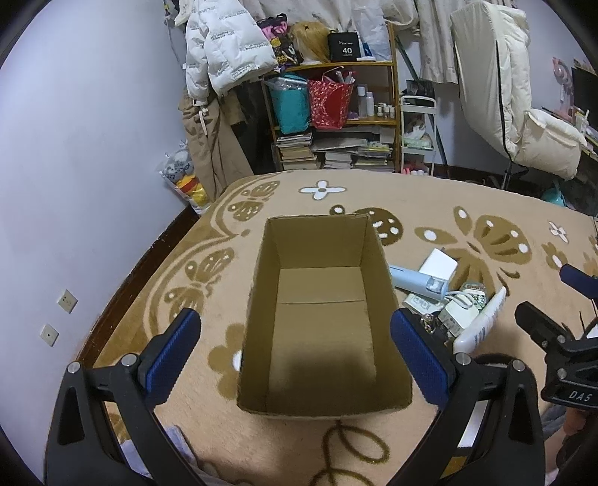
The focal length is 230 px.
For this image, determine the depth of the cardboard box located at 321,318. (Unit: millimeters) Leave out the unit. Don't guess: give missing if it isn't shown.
317
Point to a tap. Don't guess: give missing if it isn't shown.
missing
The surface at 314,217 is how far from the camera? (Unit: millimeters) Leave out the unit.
314
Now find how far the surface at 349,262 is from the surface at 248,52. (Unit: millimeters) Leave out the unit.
869
